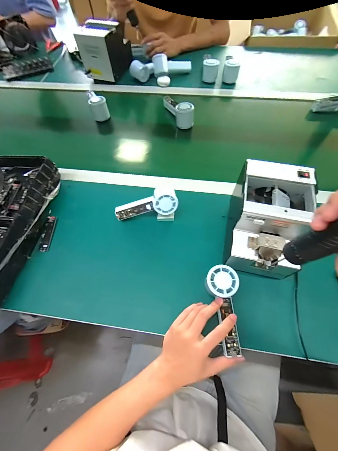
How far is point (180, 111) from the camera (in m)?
0.647
